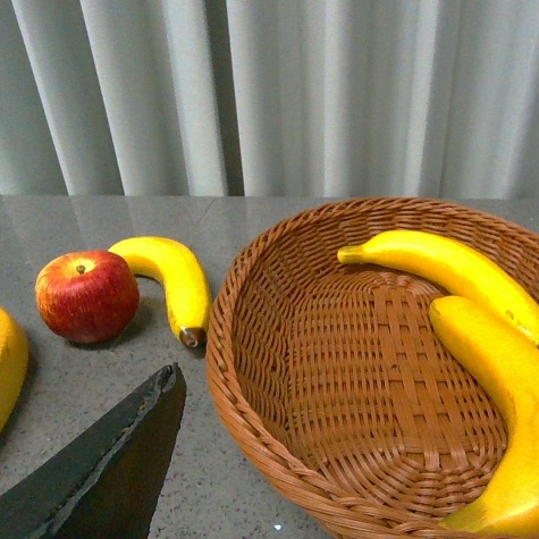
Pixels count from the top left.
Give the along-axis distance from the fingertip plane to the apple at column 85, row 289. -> about 20.0 centimeters
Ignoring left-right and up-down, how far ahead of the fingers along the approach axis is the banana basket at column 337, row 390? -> about 14.1 centimeters
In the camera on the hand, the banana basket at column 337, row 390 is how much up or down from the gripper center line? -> 14.5 centimeters down
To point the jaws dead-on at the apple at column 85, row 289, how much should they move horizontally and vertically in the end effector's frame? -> 17.7 centimeters left, 10.5 centimeters down
